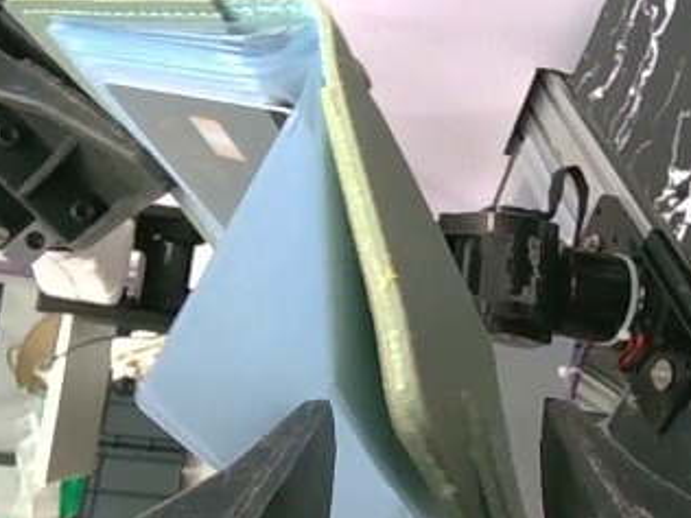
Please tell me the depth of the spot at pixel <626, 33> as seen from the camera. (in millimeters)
669 mm.
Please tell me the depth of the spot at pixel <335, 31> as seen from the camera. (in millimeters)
144 mm.
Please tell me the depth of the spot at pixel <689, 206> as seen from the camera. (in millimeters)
538 mm.
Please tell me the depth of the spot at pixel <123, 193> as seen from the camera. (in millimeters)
245 mm.
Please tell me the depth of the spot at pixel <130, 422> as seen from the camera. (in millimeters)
2995 mm.
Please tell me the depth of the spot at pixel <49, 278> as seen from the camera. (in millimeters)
595 mm.
